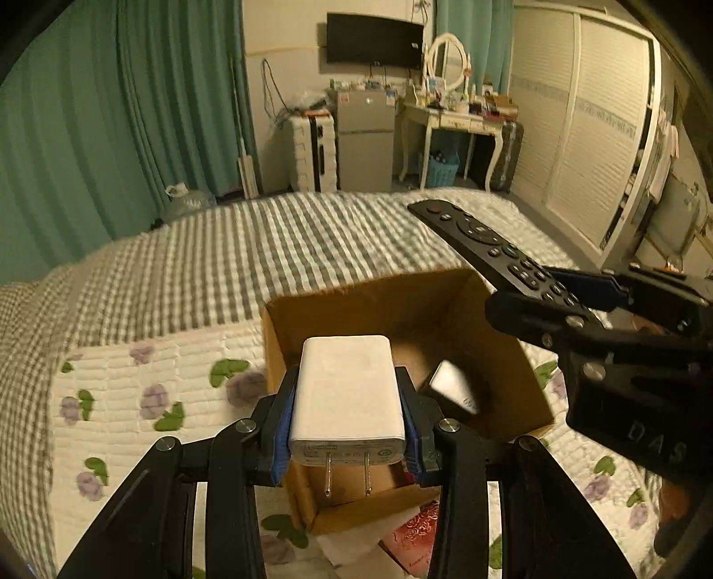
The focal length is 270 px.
Would you say pixel (556, 168) or pixel (217, 279) is farther from the camera? pixel (556, 168)
Compute the depth of pixel (481, 287) in camera coordinates. 0.26 metres
How far apart, point to point, are pixel (556, 168) and pixel (145, 183)? 3.28 metres
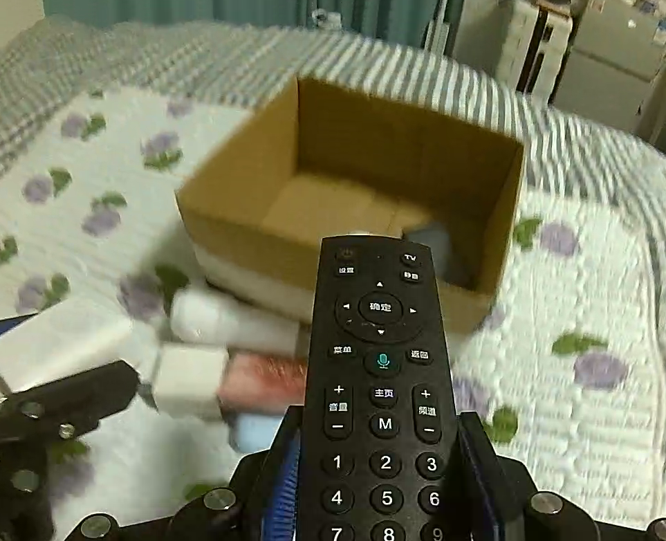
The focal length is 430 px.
Would you say pixel (275, 202) or pixel (524, 131) is farther from the camera? pixel (524, 131)
Compute the depth of pixel (606, 468) in camera coordinates. 0.23 metres
How far apart, point to point, are pixel (606, 468) and pixel (524, 131)? 0.44 metres
